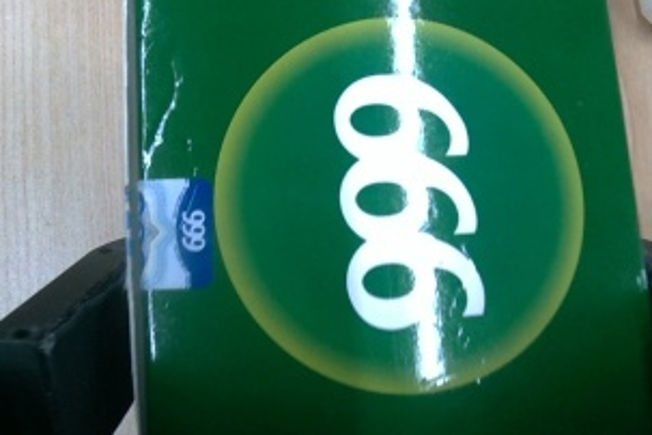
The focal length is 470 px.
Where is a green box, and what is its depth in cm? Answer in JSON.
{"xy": [394, 337], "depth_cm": 6.5}
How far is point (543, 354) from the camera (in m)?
0.067
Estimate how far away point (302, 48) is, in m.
0.068
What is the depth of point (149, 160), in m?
0.065
